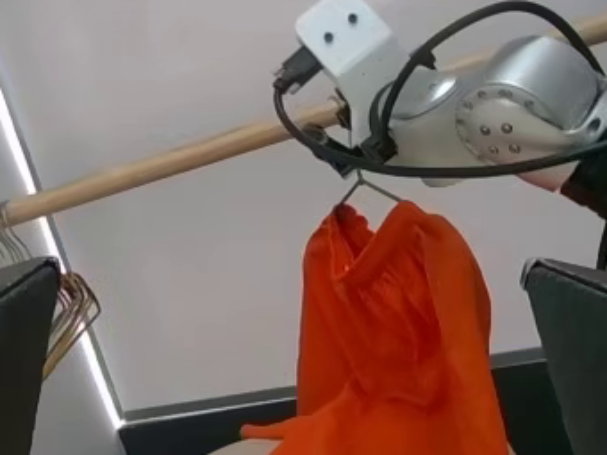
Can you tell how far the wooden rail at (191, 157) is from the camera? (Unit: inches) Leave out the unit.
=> 27.4
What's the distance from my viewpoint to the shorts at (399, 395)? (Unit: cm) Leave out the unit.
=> 65.6
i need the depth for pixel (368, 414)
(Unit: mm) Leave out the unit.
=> 656
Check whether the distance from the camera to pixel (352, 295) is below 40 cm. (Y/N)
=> N.
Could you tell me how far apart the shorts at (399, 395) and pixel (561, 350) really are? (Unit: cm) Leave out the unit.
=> 57.5
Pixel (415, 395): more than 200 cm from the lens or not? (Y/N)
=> N.
